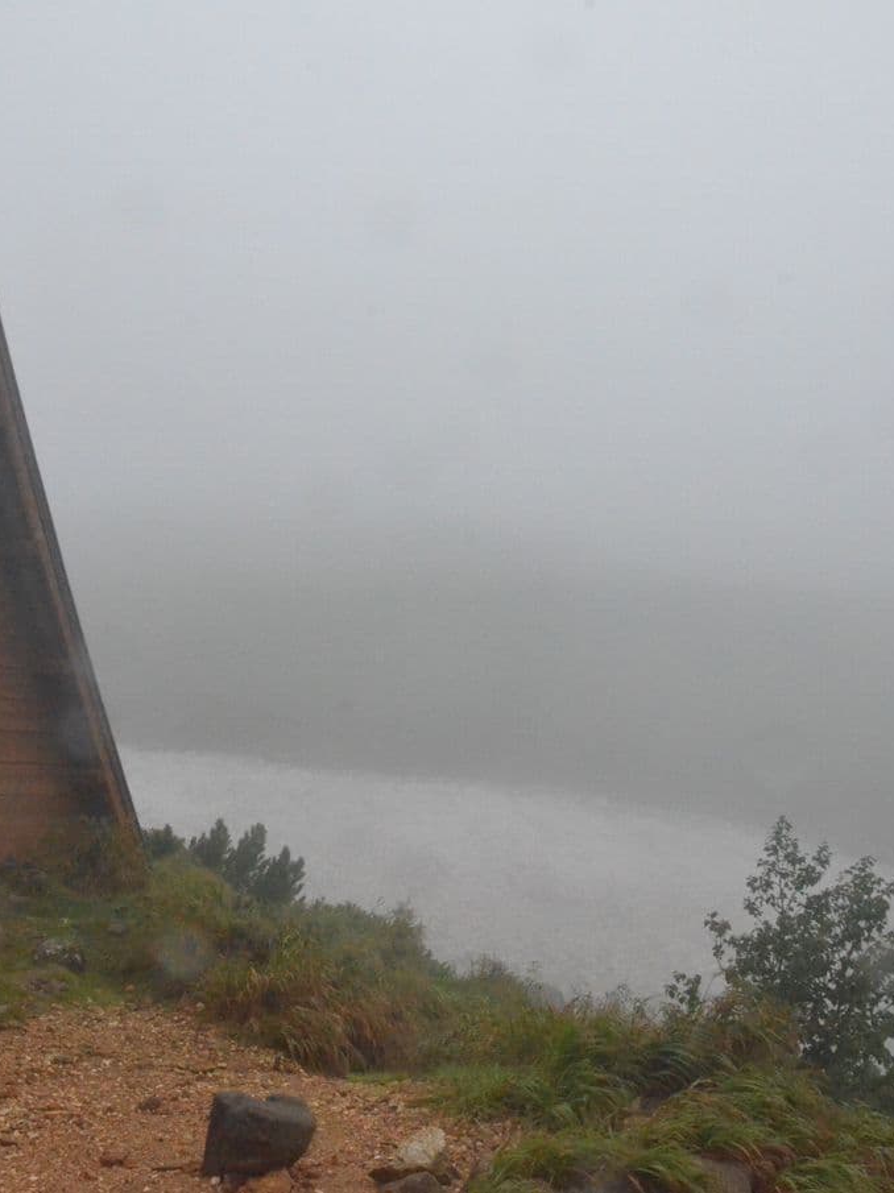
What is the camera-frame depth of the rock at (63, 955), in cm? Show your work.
Edge pixels: (36, 946), (86, 961)
Actual size across the view ≈ 37.5 cm
Apparent size = sqrt((86 - 36)^2 + (961 - 946)^2) = 52 px
Focal length ≈ 1470 px
Distance from the camera = focal length * actual size / apparent size = 1470 * 37.5 / 52 = 1060.1 cm
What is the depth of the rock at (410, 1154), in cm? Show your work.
Edge pixels: (372, 1168), (447, 1158)
Actual size across the view ≈ 30.7 cm
Apparent size = sqrt((447 - 372)^2 + (1168 - 1158)^2) = 76 px
Distance from the camera = focal length * actual size / apparent size = 1470 * 30.7 / 76 = 593.8 cm
